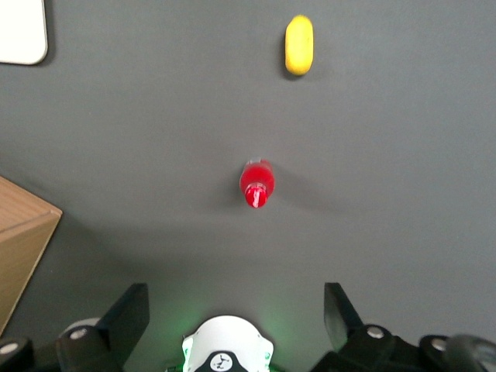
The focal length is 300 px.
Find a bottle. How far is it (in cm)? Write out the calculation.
Position in the image: (257, 181)
Edges: (239, 183), (274, 183)
Size in the image = 274 - 239 = 35 px
Real size ≈ 5.1 cm
Depth = focal length · real size / size in the image = 300 · 5.1 / 35 = 43.7 cm
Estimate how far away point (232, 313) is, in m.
0.620
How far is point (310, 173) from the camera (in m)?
0.554
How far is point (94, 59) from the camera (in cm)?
51.1
